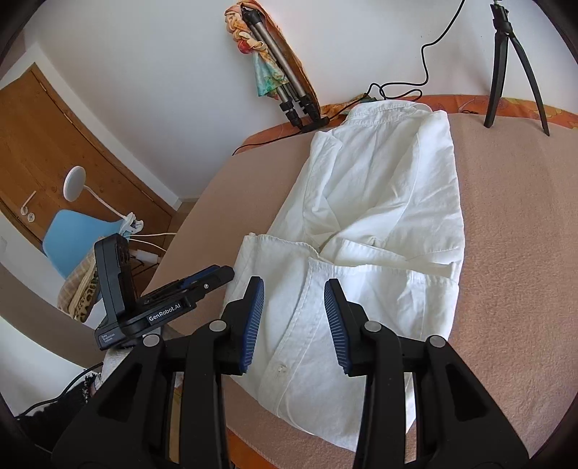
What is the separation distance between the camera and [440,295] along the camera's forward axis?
0.15m

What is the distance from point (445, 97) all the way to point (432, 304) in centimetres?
40.7

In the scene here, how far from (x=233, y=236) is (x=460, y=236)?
351mm

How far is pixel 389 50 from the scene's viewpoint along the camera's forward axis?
0.30m

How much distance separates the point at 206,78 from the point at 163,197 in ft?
4.38

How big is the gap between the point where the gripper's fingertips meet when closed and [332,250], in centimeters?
10.5

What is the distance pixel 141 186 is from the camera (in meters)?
1.43

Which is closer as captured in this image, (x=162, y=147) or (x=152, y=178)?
(x=162, y=147)

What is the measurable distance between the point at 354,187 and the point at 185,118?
2.516 ft

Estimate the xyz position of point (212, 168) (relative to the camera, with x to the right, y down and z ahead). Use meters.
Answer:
(-0.372, -0.299, 1.020)

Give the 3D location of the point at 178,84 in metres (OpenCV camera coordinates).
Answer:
(-0.375, -0.492, 0.573)

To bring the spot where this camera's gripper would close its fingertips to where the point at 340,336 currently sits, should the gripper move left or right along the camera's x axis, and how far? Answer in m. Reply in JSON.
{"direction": "right", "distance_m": 0.020}

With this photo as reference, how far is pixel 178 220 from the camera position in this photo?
5.119 ft

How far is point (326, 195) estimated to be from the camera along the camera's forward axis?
0.32 metres

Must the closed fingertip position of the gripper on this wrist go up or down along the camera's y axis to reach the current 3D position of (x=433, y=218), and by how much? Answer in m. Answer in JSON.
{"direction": "up", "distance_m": 0.047}

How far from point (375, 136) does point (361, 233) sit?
0.620 feet

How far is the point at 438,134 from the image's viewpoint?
23.4 centimetres

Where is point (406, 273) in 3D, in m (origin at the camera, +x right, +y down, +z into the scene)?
(0.102, 0.038, 0.173)

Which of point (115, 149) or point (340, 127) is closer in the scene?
point (340, 127)

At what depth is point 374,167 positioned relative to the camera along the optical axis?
0.951ft

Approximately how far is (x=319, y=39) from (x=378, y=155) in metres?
0.29

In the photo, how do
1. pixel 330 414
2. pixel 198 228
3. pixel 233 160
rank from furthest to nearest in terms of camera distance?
pixel 233 160 → pixel 198 228 → pixel 330 414

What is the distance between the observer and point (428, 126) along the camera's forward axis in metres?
0.24

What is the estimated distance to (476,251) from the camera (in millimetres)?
168

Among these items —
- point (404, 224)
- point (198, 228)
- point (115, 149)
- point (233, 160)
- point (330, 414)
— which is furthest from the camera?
point (115, 149)

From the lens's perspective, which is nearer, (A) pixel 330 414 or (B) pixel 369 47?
(A) pixel 330 414

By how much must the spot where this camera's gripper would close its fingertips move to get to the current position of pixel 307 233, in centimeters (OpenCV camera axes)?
(2.2, -3.2, 14.8)
